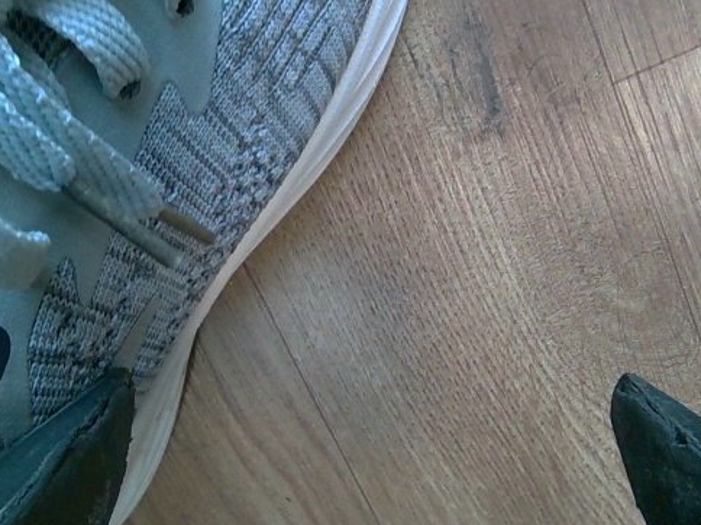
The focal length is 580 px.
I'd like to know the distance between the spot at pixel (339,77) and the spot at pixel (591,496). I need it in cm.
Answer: approx. 14.5 centimetres
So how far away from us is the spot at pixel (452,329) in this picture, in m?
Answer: approx. 0.164 metres
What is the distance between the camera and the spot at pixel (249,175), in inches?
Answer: approx. 4.1 inches
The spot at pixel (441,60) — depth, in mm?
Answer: approx. 146 millimetres
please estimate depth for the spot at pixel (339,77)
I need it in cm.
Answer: approx. 11.6 centimetres
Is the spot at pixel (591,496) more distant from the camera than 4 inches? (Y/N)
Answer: Y
